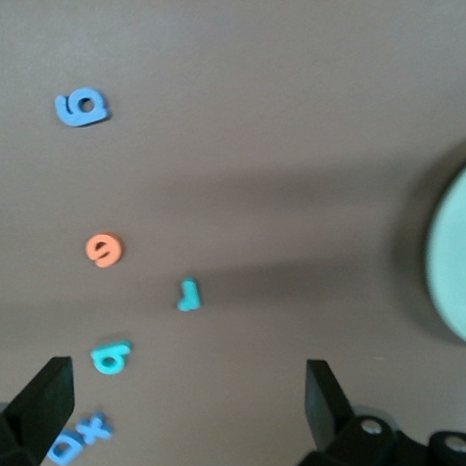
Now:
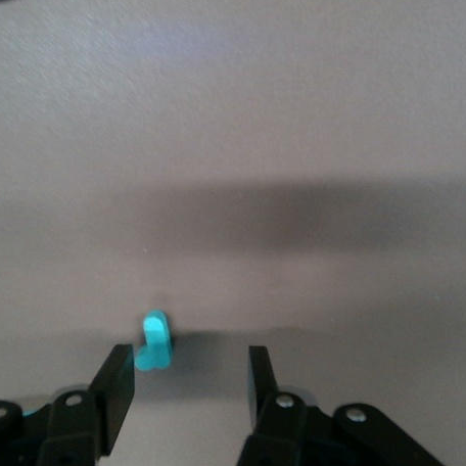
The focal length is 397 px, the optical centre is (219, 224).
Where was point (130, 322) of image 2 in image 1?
[175, 286]
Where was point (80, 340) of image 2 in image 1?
[147, 299]
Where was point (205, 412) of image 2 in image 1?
[220, 334]
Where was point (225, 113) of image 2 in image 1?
[221, 170]
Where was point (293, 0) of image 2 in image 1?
[253, 111]
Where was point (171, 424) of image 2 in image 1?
[201, 343]
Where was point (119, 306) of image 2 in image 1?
[169, 277]
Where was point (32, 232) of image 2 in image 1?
[119, 240]
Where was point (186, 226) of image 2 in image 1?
[204, 231]
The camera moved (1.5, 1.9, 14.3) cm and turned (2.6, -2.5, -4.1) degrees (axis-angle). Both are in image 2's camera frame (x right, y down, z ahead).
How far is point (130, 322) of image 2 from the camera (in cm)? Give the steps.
In image 1: (175, 286)
Lens distortion: small
With the camera's turn undone = (175, 286) rotated by (-2.6, 2.5, 4.1) degrees = (187, 302)
Parallax in x = 187 - 130 = 57 px
Pixels from centre = 187 - 219 = -32 px
Depth = (focal length * move right - pixels from centre * move ahead) / parallax = (397 * 1.5 - (-32) * 14.3) / 57 = (595.5 - (-457.6)) / 57 = 1053.1 / 57 = 18.5 cm
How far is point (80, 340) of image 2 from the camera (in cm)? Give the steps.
In image 1: (147, 299)
Lens distortion: small
With the camera's turn undone = (147, 299) rotated by (-2.6, 2.5, 4.1) degrees = (158, 312)
Parallax in x = 158 - 80 = 78 px
Pixels from centre = 158 - 219 = -61 px
Depth = (focal length * move right - pixels from centre * move ahead) / parallax = (397 * 1.5 - (-61) * 14.3) / 78 = (595.5 - (-872.3)) / 78 = 1467.8 / 78 = 18.8 cm
